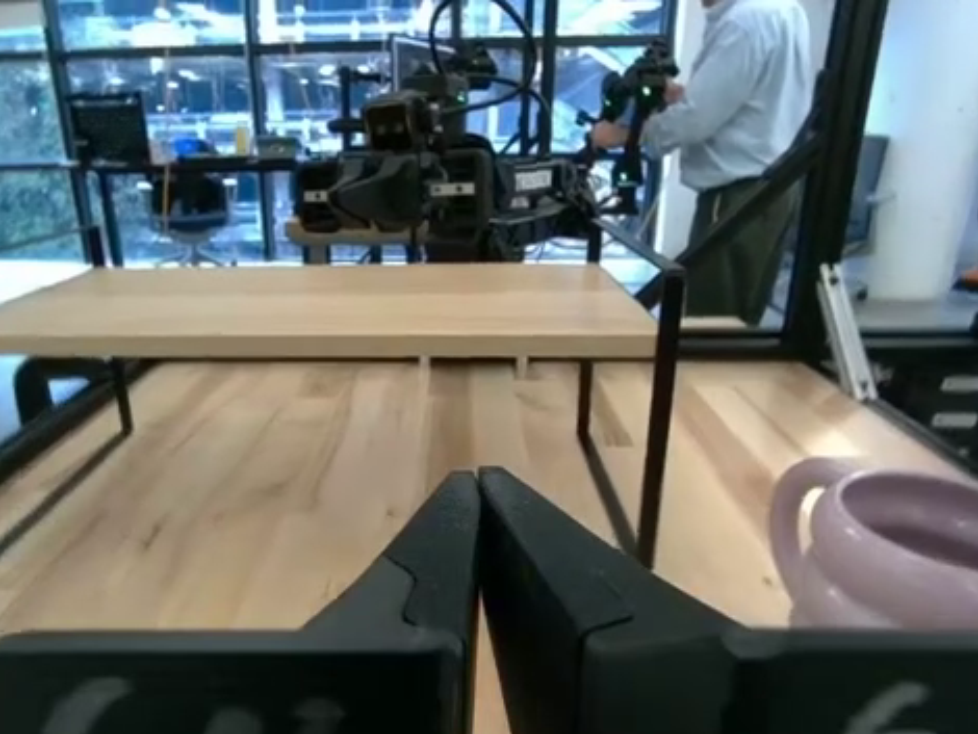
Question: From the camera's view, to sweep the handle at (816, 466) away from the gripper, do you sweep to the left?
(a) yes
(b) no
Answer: (b)

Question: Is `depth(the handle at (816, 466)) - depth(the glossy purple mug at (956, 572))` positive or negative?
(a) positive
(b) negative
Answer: (a)

